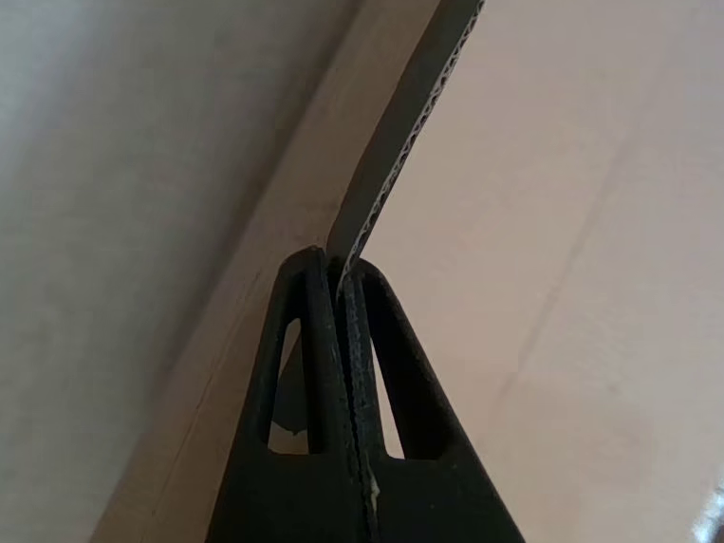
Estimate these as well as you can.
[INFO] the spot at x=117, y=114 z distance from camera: 260mm
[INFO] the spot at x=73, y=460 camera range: 267mm
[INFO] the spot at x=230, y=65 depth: 274mm
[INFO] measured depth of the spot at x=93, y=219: 261mm
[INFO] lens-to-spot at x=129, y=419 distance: 274mm
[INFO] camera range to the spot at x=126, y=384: 273mm
